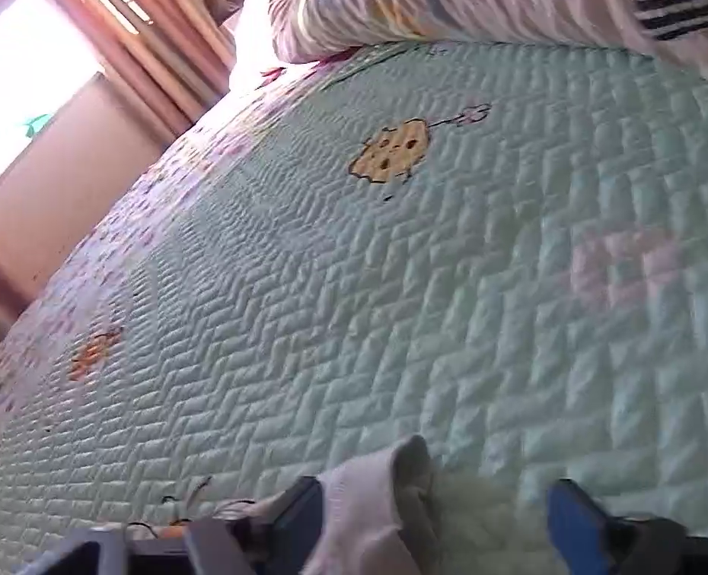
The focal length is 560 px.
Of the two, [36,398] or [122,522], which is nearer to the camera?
[122,522]

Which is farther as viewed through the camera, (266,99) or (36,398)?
(266,99)

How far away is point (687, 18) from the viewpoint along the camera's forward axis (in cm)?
21.0

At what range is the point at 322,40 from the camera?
749 mm

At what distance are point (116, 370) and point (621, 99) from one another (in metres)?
0.438

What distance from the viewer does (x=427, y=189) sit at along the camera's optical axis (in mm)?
324

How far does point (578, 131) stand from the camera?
27.1 centimetres

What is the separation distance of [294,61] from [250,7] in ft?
1.562

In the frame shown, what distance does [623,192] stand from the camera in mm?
217

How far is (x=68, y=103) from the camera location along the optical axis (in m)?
2.084

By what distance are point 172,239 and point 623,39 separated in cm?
51.0

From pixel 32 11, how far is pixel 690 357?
3.186 meters

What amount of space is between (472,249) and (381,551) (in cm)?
15.9

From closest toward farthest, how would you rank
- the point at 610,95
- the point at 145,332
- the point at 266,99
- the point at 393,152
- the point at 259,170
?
the point at 610,95
the point at 393,152
the point at 145,332
the point at 259,170
the point at 266,99

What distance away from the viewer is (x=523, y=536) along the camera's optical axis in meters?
0.143

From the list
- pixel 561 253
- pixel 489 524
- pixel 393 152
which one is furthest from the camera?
pixel 393 152

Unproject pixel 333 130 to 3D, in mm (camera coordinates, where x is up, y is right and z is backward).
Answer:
(150, -23, -528)

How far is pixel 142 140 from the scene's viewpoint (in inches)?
87.97

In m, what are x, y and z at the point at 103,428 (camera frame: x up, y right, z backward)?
(-0.102, -0.197, -0.400)

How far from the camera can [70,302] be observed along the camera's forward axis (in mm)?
904

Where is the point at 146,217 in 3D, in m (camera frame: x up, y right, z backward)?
(0.127, -0.363, -0.942)

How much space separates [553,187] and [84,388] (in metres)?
0.461

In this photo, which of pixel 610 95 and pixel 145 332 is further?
pixel 145 332
